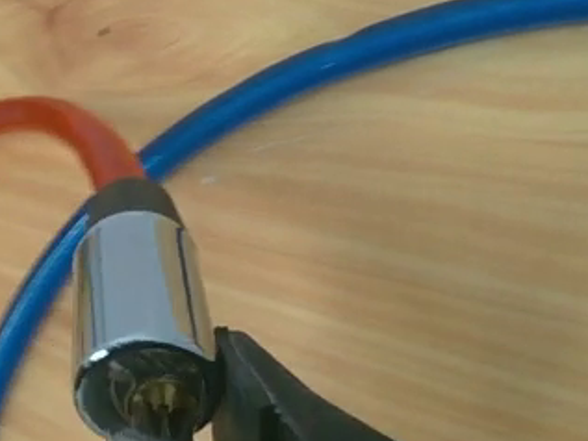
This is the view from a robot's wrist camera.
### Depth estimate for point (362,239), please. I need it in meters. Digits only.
0.234

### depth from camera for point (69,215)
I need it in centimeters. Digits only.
27.0

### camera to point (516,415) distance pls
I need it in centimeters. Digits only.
21.0

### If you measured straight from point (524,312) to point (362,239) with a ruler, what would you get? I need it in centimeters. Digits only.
4.5

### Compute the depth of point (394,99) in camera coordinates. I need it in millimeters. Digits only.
243

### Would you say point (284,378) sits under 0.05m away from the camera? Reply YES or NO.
NO

